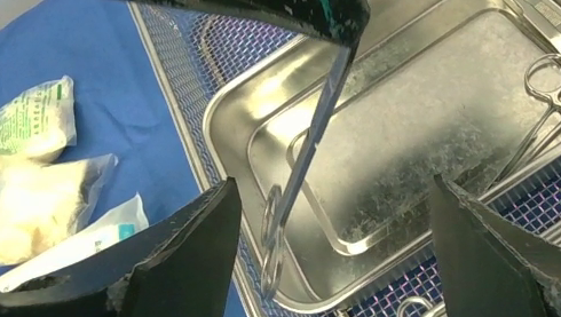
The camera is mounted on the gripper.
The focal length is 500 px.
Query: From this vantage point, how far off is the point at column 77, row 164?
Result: Around 41.1 cm.
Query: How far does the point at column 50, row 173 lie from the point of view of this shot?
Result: I'd estimate 41.2 cm.
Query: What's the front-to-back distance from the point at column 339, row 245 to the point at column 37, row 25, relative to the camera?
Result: Around 26.6 cm deeper.
